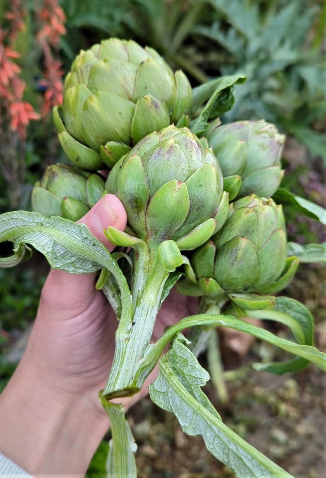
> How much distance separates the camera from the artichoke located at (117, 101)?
32.7cm
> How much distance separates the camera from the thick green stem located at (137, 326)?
30.8cm
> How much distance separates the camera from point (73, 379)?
41.9cm
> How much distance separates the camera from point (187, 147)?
30.3cm
